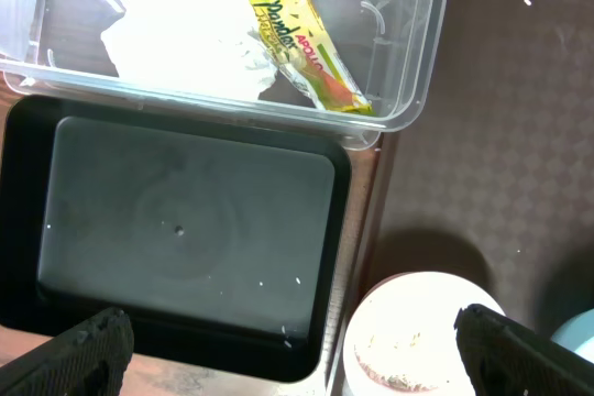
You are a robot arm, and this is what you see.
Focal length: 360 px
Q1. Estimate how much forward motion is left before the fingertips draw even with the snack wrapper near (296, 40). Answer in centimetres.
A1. ~23.1 cm

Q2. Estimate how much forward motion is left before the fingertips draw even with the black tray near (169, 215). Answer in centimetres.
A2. ~20.1 cm

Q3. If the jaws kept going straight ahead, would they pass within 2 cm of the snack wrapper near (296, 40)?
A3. No

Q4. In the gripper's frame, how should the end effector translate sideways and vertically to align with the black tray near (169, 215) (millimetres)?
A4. 104 mm to the left; 77 mm down

